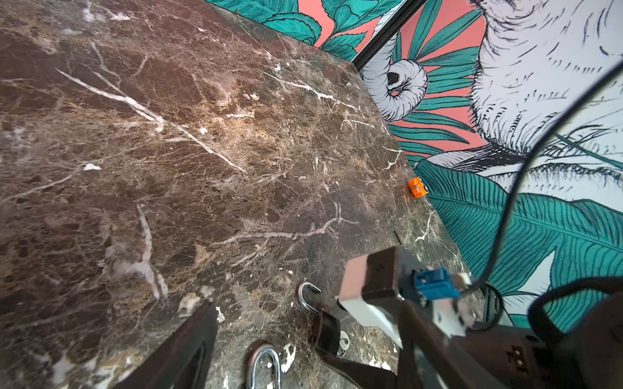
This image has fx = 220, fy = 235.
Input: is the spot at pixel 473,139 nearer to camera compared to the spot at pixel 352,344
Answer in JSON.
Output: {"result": false}
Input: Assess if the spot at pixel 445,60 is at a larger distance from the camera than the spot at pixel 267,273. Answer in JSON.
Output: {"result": true}
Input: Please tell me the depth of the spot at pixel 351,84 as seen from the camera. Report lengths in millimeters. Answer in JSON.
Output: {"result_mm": 588}
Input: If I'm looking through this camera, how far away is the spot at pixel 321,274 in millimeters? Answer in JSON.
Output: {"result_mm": 262}
